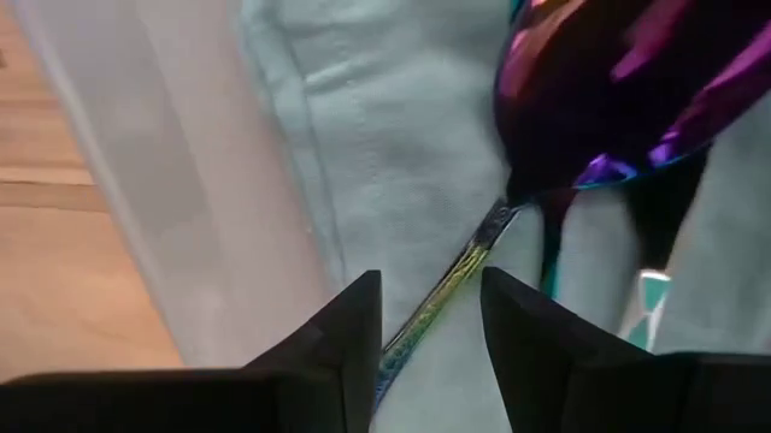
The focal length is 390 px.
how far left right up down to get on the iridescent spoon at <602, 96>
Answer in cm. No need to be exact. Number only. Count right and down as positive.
+3, -5

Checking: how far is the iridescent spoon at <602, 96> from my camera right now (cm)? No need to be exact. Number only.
8

